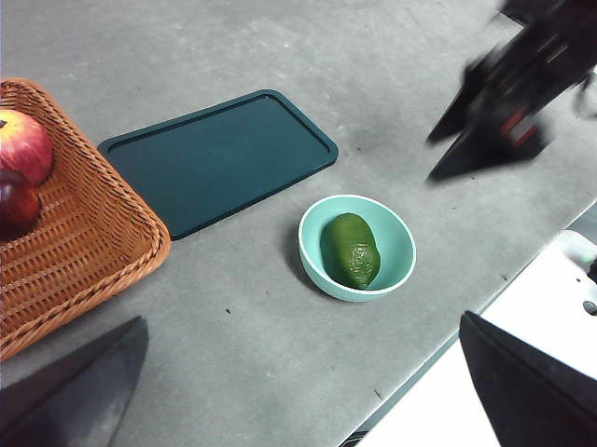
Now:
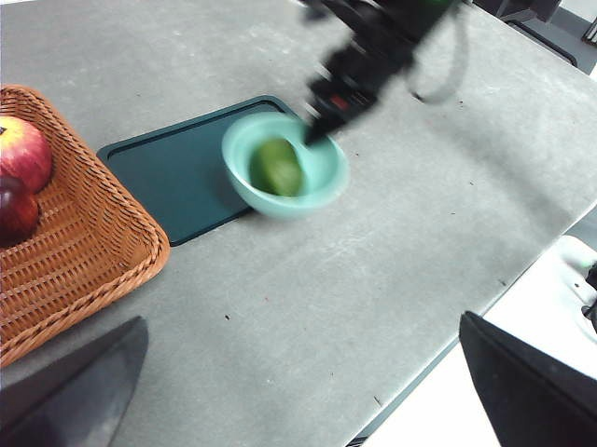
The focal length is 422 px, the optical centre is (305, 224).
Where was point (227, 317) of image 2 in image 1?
[227, 310]
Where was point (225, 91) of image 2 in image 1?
[226, 85]
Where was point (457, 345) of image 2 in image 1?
[458, 341]
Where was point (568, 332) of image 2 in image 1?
[569, 327]
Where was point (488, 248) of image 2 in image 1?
[489, 242]
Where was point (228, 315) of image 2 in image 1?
[228, 309]
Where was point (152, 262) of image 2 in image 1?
[153, 255]
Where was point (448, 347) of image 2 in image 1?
[449, 341]
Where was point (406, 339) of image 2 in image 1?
[406, 333]
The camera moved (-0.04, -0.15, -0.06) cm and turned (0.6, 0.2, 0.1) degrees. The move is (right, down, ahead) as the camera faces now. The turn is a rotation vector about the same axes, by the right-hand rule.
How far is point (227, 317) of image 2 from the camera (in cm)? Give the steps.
In image 1: (227, 310)
Lens distortion: small
Corrected for the turn = (227, 310) rotated by (-0.6, -0.2, -0.1) degrees = (225, 315)
Shift in x = 225 - 227 = -2 px, too small to triangulate
Estimated depth ≈ 40.9 cm
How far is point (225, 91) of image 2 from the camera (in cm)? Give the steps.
In image 1: (226, 85)
Lens distortion: small
Corrected for the turn = (226, 85) rotated by (-0.6, -0.2, -0.1) degrees = (225, 90)
Shift in y = 90 - 91 = -1 px, too small to triangulate
Estimated depth ≈ 62.0 cm
